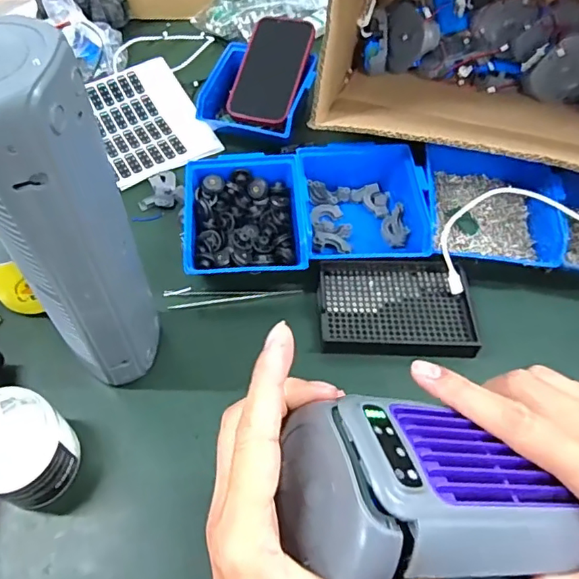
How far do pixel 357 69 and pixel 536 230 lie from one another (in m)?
0.292

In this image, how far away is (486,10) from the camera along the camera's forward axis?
0.665 metres

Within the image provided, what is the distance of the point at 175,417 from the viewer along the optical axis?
47.3cm

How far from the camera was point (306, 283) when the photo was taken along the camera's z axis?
533mm

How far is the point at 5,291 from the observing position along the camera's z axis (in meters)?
0.464

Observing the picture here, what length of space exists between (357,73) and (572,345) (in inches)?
15.09

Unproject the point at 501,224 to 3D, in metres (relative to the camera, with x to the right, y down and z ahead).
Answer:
(0.209, -0.071, 0.574)

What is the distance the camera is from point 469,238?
21.90 inches

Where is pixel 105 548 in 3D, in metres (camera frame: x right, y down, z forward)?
(-0.149, 0.203, 0.409)

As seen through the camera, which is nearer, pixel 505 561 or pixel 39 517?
pixel 505 561

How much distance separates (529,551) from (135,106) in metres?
0.622

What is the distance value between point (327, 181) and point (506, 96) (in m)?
0.262

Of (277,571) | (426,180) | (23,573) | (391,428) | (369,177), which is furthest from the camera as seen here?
(369,177)

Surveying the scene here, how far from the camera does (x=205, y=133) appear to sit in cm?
63.6

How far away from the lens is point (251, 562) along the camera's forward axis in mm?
226

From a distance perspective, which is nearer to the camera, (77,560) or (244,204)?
(77,560)

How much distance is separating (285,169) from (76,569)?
40.9cm

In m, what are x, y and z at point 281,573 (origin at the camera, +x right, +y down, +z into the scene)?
(-0.006, 0.115, 0.226)

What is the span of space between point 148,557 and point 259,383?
0.270 meters

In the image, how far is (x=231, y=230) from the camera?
1.782 ft

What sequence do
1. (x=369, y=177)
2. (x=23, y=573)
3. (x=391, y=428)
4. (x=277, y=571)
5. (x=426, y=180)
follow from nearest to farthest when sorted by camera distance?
(x=277, y=571)
(x=391, y=428)
(x=23, y=573)
(x=426, y=180)
(x=369, y=177)

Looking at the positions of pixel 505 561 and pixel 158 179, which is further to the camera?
pixel 158 179

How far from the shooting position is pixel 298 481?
0.864 ft
